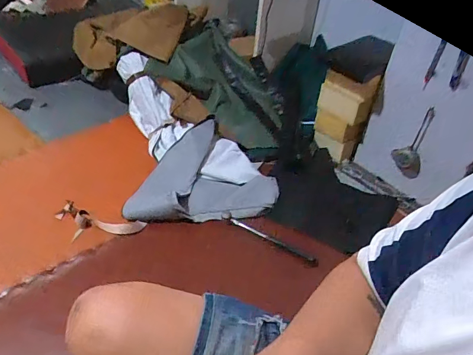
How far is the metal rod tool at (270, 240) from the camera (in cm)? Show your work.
Edges: (223, 215), (317, 263)
Real span across the line of sight: about 28.6 cm
Apparent span = sqrt((317 - 223)^2 + (263 - 215)^2) = 106 px
Focal length: about 400 px
Distance from the camera = focal length * real span / apparent span = 400 * 28.6 / 106 = 107.9 cm
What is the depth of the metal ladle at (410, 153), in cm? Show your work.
Edges: (430, 106), (412, 178)
Real span across the line of sight: about 20.6 cm
Apparent span = sqrt((430 - 412)^2 + (178 - 106)^2) = 74 px
Distance from the camera = focal length * real span / apparent span = 400 * 20.6 / 74 = 111.4 cm
